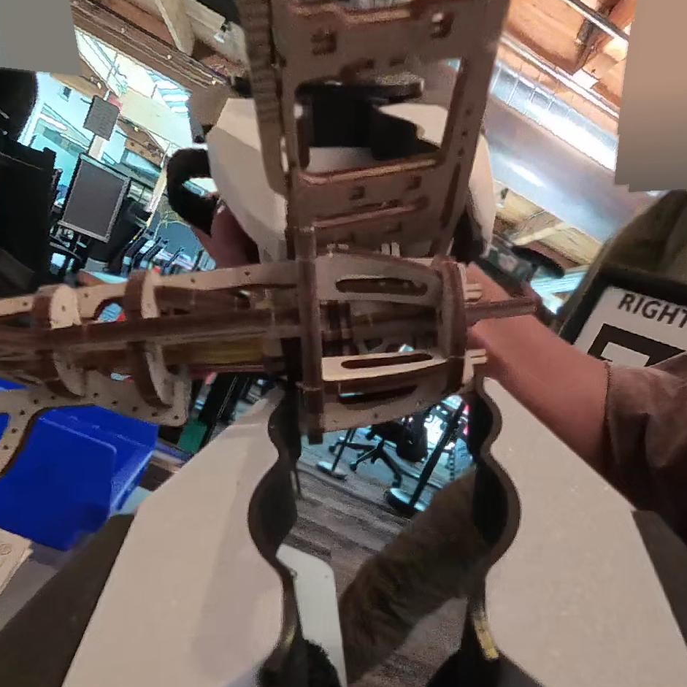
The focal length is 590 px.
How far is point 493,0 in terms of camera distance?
0.101 metres

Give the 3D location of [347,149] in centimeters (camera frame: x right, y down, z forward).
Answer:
(0.4, -6.7, 23.3)

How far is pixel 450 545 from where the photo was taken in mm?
932

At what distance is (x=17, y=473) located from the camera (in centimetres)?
46.5

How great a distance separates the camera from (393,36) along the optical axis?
103mm

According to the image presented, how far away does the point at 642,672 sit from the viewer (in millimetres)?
61

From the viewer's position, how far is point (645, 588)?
0.237 feet

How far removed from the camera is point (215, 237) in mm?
209

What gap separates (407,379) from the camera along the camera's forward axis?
0.124 m

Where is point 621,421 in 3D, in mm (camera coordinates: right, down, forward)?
(176, 52, 349)

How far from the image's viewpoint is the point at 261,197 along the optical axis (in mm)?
152

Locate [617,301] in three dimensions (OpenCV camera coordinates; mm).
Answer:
(330, -41, 691)
